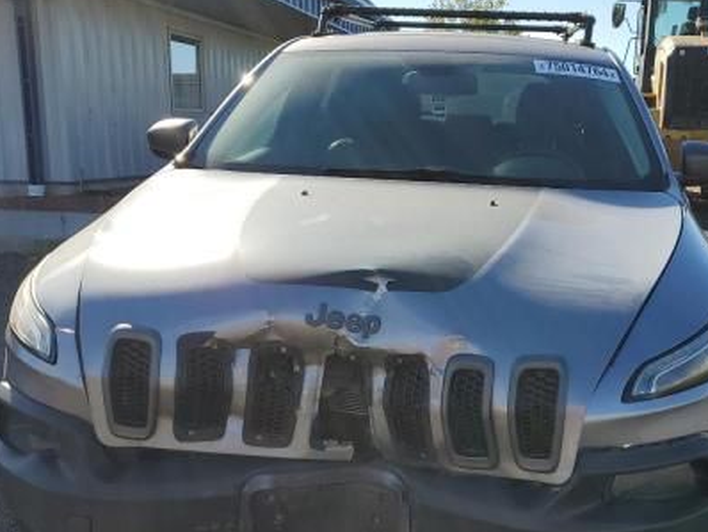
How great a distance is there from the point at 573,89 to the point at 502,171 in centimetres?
69

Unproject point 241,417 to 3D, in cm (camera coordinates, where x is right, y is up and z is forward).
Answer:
(-26, -35, 188)

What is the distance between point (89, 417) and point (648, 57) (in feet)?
42.0

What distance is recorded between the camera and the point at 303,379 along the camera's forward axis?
6.12ft

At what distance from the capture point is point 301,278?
197cm

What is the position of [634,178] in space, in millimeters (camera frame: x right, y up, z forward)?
(998, 311, 2863)

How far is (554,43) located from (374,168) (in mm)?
1485

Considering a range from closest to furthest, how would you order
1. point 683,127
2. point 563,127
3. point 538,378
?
point 538,378 → point 563,127 → point 683,127

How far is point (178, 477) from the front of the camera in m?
1.87

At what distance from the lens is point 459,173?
2.90 metres

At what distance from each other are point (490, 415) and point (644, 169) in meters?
1.55

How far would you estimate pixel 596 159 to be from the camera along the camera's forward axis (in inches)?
118

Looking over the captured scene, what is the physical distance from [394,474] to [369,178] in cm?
132

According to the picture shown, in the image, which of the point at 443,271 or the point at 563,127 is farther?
the point at 563,127

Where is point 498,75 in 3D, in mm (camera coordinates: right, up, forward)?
(602, 785, 3397)

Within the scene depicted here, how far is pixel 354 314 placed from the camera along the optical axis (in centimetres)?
186

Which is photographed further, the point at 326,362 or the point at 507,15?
the point at 507,15

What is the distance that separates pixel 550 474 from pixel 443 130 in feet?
5.64

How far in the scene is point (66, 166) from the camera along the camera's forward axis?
1057 centimetres

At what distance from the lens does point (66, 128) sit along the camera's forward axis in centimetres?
1047

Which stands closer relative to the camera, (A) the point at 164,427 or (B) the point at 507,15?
(A) the point at 164,427

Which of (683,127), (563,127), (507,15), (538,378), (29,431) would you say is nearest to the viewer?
(538,378)

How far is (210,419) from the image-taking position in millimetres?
1904
